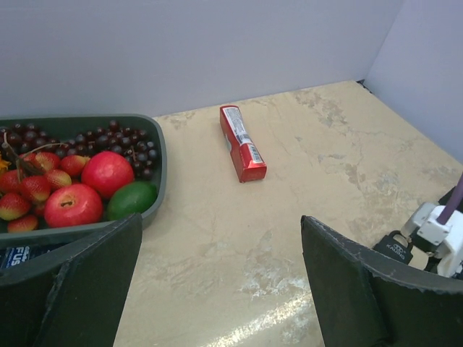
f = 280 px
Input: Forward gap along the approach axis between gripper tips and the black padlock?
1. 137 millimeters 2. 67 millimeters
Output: 1
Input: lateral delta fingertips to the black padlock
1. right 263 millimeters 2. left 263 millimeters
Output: 1
